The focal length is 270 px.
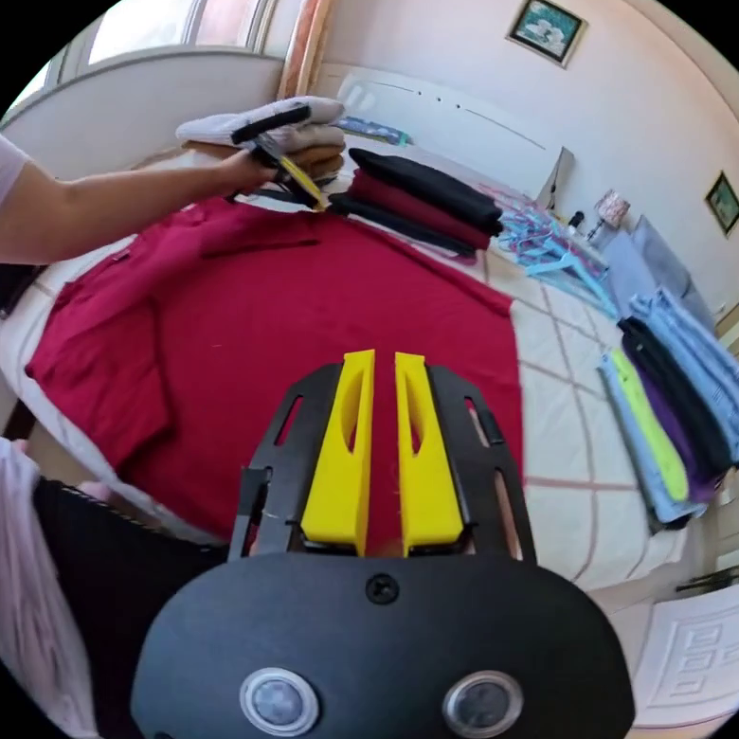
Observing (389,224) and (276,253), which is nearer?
(276,253)

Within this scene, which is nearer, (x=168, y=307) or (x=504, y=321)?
(x=168, y=307)

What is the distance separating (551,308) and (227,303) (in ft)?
2.265

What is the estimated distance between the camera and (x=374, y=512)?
0.768ft

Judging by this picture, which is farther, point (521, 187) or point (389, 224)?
point (521, 187)

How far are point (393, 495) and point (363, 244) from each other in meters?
0.430

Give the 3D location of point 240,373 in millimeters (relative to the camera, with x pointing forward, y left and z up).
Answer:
(280, 145, -3)

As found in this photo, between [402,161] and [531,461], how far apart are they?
0.675 m

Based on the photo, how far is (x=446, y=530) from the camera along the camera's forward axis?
5.6 cm

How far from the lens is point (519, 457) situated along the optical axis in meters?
0.296

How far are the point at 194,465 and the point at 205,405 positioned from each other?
63mm

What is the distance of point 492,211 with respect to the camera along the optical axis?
461mm

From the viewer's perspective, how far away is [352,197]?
1.724 feet

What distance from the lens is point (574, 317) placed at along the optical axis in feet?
1.889

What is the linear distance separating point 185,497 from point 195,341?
18.0cm

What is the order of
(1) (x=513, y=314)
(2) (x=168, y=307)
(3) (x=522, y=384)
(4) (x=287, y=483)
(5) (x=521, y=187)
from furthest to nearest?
(5) (x=521, y=187) > (1) (x=513, y=314) > (3) (x=522, y=384) > (2) (x=168, y=307) > (4) (x=287, y=483)

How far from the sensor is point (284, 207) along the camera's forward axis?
541 mm

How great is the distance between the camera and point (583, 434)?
348 mm

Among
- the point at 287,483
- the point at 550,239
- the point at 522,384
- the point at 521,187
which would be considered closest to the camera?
the point at 287,483

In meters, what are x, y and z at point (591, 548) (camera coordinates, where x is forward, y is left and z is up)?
(0.240, -0.319, -0.253)

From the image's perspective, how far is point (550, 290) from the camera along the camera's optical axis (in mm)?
626

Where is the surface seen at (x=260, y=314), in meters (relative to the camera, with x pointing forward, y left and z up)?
(0.330, 0.143, 0.073)

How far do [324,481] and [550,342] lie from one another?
565mm
